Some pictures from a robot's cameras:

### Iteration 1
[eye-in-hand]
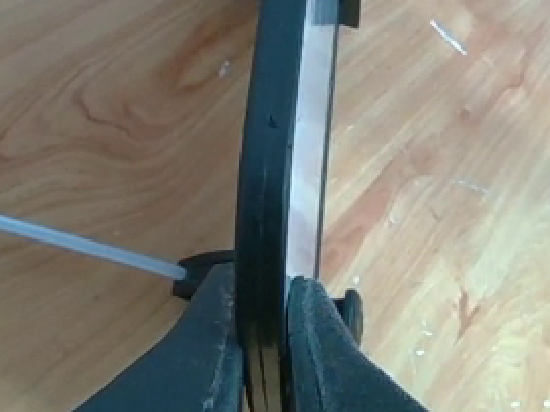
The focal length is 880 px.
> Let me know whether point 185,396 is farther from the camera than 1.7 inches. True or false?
True

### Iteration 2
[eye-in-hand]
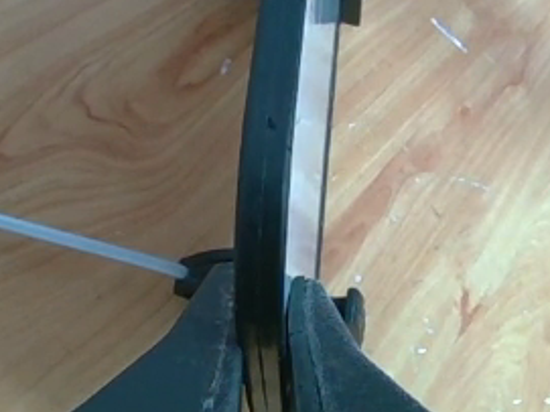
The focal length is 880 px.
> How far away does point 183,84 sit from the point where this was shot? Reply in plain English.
Point 183,84 lies at roughly 13.6 inches from the camera.
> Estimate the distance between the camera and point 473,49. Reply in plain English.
As far as I can tell, point 473,49 is 18.6 inches from the camera.
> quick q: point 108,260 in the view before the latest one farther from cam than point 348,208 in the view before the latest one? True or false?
False
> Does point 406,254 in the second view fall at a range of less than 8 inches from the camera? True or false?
False
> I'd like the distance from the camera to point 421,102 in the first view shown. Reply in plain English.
Relative to the camera, point 421,102 in the first view shown sits at a depth of 16.9 inches.
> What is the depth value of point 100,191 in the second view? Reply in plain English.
In camera coordinates, point 100,191 in the second view has a depth of 12.0 inches.
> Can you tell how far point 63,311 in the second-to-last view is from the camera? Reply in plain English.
The camera sees point 63,311 in the second-to-last view at a depth of 11.0 inches.
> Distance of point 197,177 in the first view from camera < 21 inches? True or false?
True
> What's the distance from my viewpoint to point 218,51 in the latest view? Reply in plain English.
Point 218,51 in the latest view has a depth from the camera of 14.3 inches.
